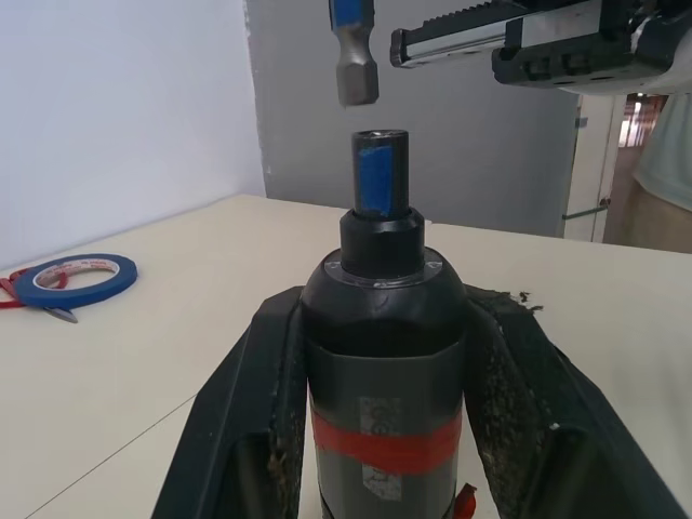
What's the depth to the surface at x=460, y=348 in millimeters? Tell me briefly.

Estimated at 80 mm.

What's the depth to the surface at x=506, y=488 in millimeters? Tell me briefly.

Estimated at 68 mm.

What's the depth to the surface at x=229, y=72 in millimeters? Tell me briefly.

Estimated at 748 mm.

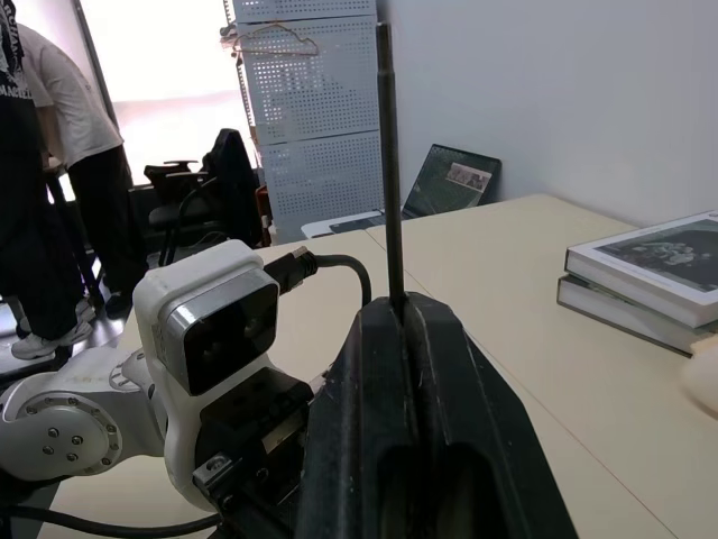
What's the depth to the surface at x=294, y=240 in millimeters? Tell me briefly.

Estimated at 1601 mm.

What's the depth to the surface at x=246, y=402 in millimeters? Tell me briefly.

Estimated at 176 mm.

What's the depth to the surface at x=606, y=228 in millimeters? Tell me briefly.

Estimated at 691 mm.

